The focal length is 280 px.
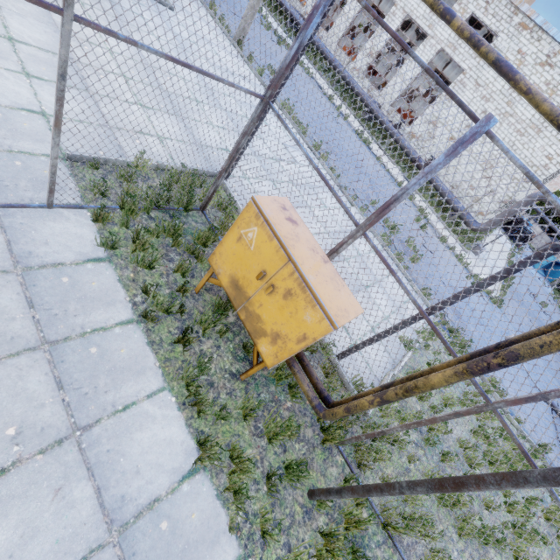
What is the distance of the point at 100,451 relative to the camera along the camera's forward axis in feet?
9.35

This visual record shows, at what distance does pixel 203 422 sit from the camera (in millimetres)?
3572

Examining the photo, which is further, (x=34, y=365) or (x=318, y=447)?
(x=318, y=447)

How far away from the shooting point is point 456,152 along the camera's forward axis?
9.17 feet

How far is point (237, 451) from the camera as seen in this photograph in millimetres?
3338

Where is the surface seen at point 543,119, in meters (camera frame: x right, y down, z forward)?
(18.83, -11.46, 19.98)

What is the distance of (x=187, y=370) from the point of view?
12.0 ft

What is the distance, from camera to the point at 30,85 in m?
4.87

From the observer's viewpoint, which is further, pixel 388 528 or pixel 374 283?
pixel 374 283

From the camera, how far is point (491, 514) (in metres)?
5.89

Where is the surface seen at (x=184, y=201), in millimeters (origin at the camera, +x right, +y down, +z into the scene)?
(-1800, -1472, 5262)

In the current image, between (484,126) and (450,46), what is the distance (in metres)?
28.9

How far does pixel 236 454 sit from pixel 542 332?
136 inches

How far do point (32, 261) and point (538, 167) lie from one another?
29.1 meters

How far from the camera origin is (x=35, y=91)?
191 inches

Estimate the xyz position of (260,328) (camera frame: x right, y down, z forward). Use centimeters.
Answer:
(-25, 62, 360)

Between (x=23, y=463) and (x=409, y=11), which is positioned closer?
(x=23, y=463)

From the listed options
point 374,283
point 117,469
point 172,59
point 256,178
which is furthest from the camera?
point 374,283

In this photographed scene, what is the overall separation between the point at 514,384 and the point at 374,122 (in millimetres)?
22553

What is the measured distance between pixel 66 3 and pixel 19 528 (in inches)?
170

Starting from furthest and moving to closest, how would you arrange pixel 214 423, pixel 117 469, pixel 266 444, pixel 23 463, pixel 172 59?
1. pixel 266 444
2. pixel 214 423
3. pixel 172 59
4. pixel 117 469
5. pixel 23 463

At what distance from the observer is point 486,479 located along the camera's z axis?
2359mm

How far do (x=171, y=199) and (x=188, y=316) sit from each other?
219 cm
